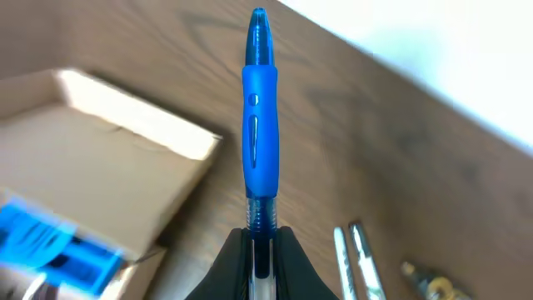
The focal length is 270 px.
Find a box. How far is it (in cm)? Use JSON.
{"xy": [106, 161], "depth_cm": 26.8}
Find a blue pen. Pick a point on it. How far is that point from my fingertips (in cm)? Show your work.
Where the fingertips would meet: at (263, 248), depth ≈ 9.5 cm
Blue pen: at (260, 71), depth ≈ 7.9 cm
Forward = object depth - fingertip depth = 7.9 - 9.5 = -1.6 cm
Right of the fingertips ≈ -0.1 cm
Down from the fingertips ≈ -5.8 cm
Distance = sqrt(forward^2 + right^2 + down^2) = sqrt((-1.6)^2 + (-0.1)^2 + (-5.8)^2) = 6.0 cm
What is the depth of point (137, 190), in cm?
25.3
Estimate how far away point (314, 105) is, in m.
0.359
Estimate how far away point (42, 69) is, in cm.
33.1
